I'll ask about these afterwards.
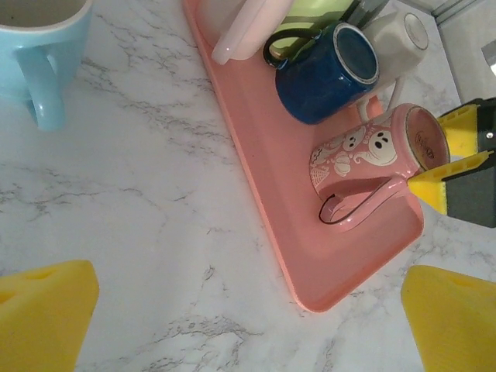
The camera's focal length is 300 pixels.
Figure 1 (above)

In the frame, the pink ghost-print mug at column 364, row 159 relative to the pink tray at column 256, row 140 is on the right.
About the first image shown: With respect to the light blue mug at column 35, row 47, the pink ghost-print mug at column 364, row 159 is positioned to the right in the frame.
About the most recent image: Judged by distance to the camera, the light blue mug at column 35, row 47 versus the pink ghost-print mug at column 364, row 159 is closer.
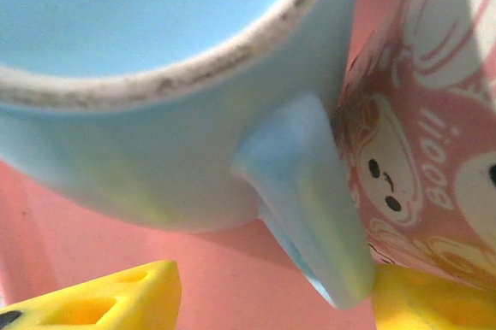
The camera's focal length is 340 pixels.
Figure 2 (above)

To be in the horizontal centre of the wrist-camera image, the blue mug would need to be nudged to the right.
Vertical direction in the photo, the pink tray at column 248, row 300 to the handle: up.
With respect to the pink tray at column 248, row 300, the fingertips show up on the right side of the frame.
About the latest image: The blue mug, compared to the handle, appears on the left side in the image.
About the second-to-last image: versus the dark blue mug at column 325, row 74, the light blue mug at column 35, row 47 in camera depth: closer
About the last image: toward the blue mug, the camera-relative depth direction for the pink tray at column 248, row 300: closer
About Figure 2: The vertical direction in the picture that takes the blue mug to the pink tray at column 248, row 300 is down.
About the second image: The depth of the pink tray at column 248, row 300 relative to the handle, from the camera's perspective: farther.
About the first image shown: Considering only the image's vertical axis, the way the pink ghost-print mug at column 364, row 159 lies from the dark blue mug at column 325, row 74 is down.
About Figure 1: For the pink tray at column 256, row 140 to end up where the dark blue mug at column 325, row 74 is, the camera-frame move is 7.1cm right, 6.4cm up and 1.9cm back.
